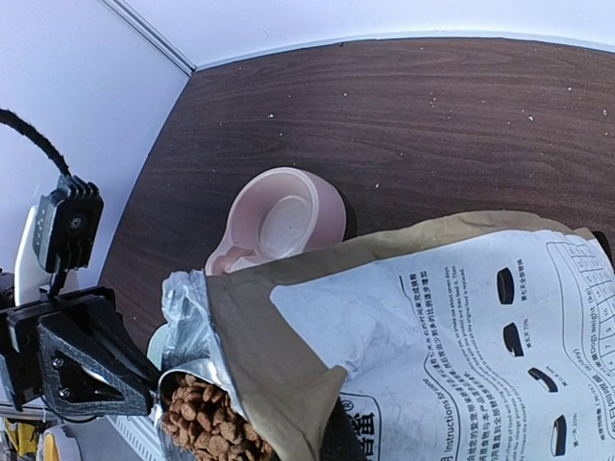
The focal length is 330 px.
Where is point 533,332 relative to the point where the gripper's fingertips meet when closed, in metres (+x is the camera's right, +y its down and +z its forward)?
(0.136, 0.010, 0.071)

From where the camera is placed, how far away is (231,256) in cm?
41.6

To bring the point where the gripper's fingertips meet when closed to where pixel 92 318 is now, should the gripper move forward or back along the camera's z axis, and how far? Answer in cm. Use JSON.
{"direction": "forward", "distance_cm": 6.8}

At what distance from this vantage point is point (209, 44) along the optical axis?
689mm

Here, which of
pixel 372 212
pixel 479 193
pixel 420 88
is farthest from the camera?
pixel 420 88

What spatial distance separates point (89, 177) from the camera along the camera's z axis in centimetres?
64.2

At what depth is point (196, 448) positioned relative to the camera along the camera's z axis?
0.372 ft

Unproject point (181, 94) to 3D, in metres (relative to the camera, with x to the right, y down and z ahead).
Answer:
(-0.342, -0.350, 0.755)

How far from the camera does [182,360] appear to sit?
0.129 m

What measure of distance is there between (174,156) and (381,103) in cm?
44.9

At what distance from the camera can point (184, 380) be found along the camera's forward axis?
13.1cm

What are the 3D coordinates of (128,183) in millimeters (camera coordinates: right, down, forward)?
(-467, -114, 732)

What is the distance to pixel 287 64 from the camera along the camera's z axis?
1.924ft

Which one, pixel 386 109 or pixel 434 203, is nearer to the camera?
pixel 434 203

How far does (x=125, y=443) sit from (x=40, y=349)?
49.9 cm

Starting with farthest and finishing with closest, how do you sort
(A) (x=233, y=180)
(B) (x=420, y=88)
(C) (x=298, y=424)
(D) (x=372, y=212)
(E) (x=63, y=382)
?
(A) (x=233, y=180) → (B) (x=420, y=88) → (D) (x=372, y=212) → (E) (x=63, y=382) → (C) (x=298, y=424)

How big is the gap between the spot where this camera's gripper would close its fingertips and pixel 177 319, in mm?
68

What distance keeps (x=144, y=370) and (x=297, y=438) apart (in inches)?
4.87

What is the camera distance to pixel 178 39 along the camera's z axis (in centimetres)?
69.4

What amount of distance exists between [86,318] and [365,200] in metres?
0.332

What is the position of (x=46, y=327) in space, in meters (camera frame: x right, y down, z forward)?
(-0.146, 0.054, 0.131)

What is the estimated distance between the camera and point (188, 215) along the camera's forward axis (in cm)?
55.6

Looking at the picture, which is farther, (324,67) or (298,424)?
(324,67)

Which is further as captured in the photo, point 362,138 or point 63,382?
point 362,138

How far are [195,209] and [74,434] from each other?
64.4cm

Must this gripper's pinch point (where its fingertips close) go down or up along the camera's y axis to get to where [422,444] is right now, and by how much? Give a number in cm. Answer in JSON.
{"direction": "down", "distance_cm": 2.5}

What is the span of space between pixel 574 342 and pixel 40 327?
0.326m
